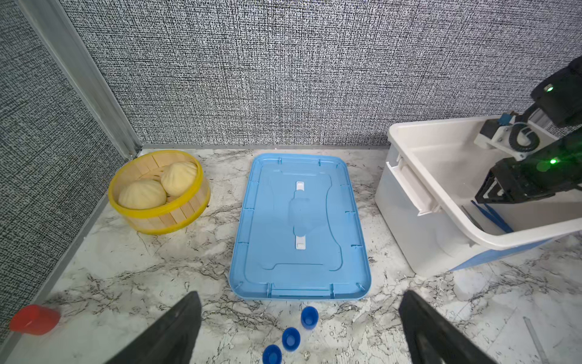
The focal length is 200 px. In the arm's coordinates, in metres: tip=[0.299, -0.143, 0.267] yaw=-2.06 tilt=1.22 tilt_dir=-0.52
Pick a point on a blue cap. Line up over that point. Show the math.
Blue cap: pixel (310, 316)
Going straight down, the gripper lands at: (283, 361)
Gap right in the picture ≈ 0.019 m
Gap up in the picture ≈ 0.019 m
Picture right, in the arm's axes = (cos(yaw), sin(yaw)) = (cos(-2.06), sin(-2.06)) = (-0.470, -0.883)
Picture up, in the arm's axes = (-sin(yaw), cos(yaw)) = (0.883, -0.470)
Move = gap right × picture right + gap up × picture up = 0.019 × (-0.470, -0.883) + 0.019 × (0.883, -0.470) = (0.008, -0.026) m
Goal = tip + move = (0.299, -0.143) + (0.008, -0.026) = (0.307, -0.169) m
Distance to move = √(0.008² + (-0.026)²) = 0.027 m
Lined up before moving (within 0.02 m)? 0.027 ≥ 0.02, so no
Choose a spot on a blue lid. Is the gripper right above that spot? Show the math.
Blue lid: pixel (300, 257)
Going straight down, the gripper lands at: (283, 361)
Gap right in the picture ≈ 0.024 m
Gap up in the picture ≈ 0.142 m
Picture right, in the arm's axes = (cos(yaw), sin(yaw)) = (cos(-2.06), sin(-2.06)) = (-0.470, -0.883)
Picture up, in the arm's axes = (-sin(yaw), cos(yaw)) = (0.883, -0.470)
Move = gap right × picture right + gap up × picture up = 0.024 × (-0.470, -0.883) + 0.142 × (0.883, -0.470) = (0.114, -0.088) m
Goal = tip + move = (0.299, -0.143) + (0.114, -0.088) = (0.413, -0.231) m
Distance to move = √(0.114² + (-0.088)²) = 0.144 m
Lined up (within 0.02 m)? 0.144 ≥ 0.02, so no
